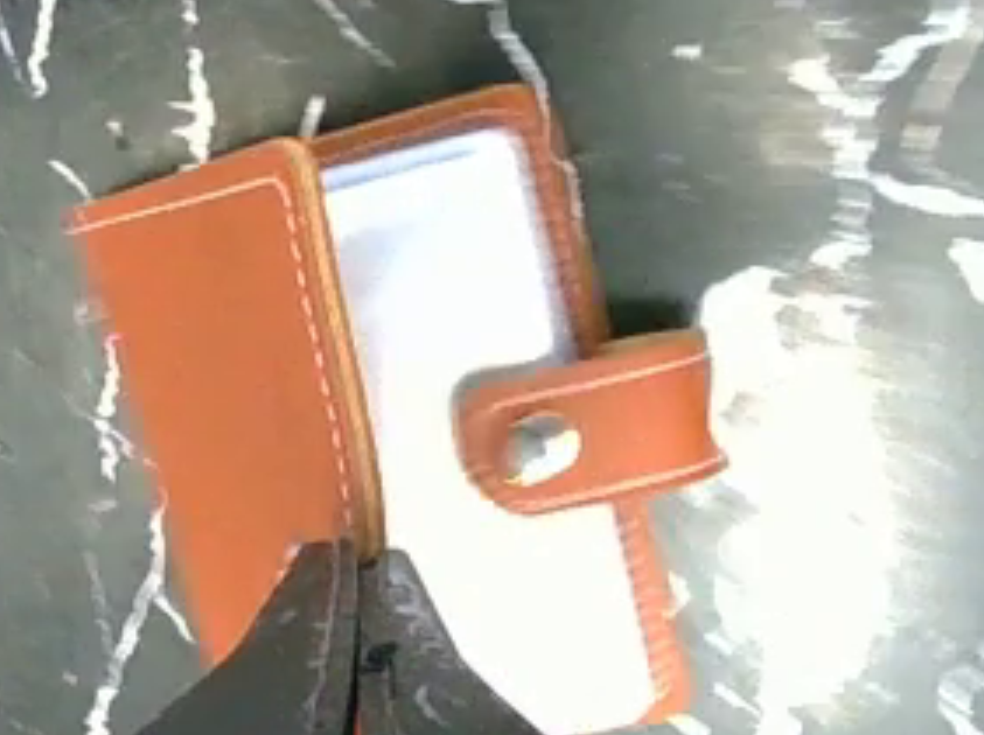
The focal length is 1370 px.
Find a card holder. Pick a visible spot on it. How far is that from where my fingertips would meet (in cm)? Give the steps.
Where the fingertips would meet: at (355, 579), depth ≈ 14.9 cm
Card holder: at (215, 267), depth ≈ 16.5 cm
Forward = object depth - fingertip depth = 16.5 - 14.9 = 1.6 cm
Right of the fingertips ≈ -1.7 cm
Down from the fingertips ≈ -3.5 cm
Total distance = sqrt(forward^2 + right^2 + down^2) = sqrt(1.6^2 + (-1.7)^2 + (-3.5)^2) = 4.2 cm
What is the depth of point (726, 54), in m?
0.199
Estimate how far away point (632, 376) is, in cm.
19.7
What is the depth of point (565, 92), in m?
0.204
